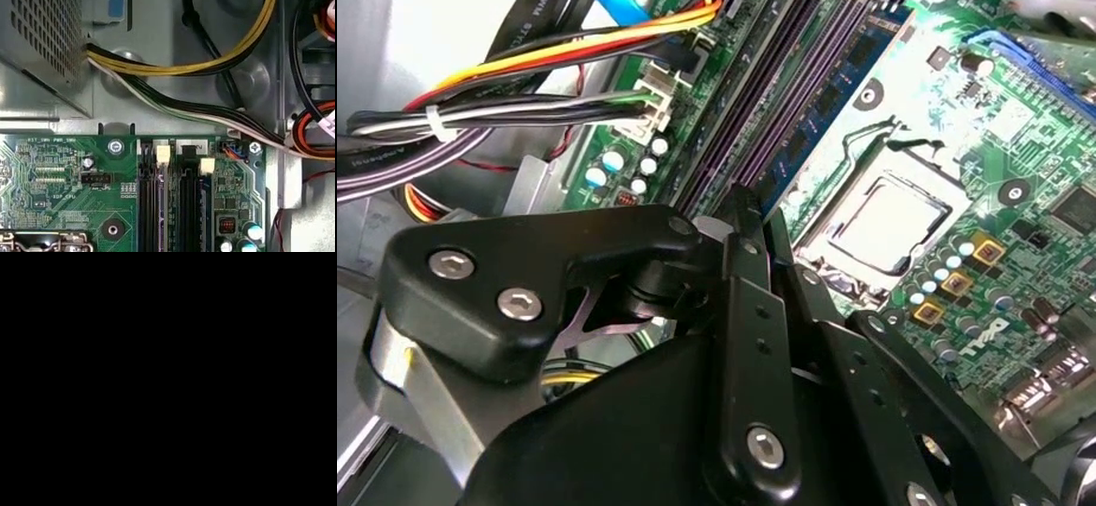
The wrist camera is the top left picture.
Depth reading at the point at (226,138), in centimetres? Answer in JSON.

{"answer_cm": 19.8}

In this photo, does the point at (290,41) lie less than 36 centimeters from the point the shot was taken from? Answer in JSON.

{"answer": true}

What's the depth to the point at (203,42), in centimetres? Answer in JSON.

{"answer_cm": 20.9}

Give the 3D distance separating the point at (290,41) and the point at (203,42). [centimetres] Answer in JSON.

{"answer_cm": 6.7}

